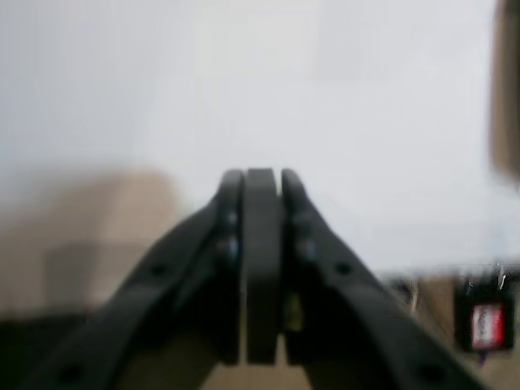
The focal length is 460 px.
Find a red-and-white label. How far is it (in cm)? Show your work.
Location: (486, 320)
Edge pixels: (487, 305), (487, 349)
Size in pixels = 349 - 305 = 44 px
Physical size ~ 7.8 cm
Depth = focal length * physical size / size in pixels = 460 * 7.8 / 44 = 81.5 cm
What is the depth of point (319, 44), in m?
0.14
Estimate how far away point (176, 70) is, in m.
0.14
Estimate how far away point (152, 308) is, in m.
0.08
